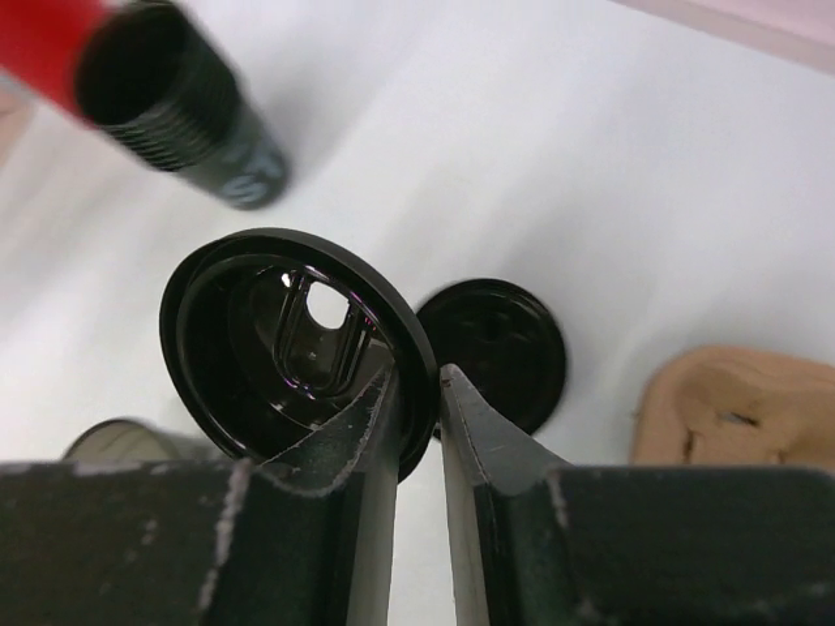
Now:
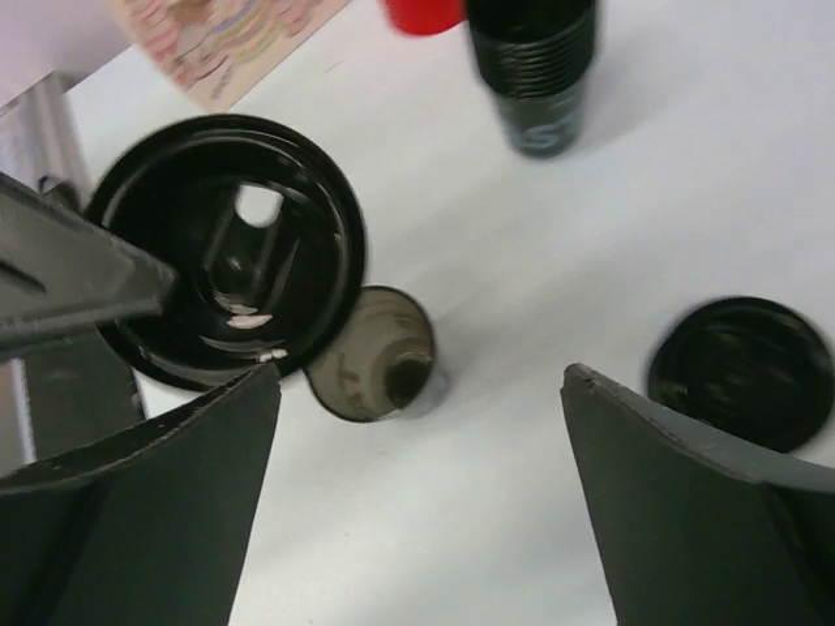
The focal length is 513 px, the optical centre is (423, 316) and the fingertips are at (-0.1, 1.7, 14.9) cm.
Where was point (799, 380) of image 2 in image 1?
[531, 337]
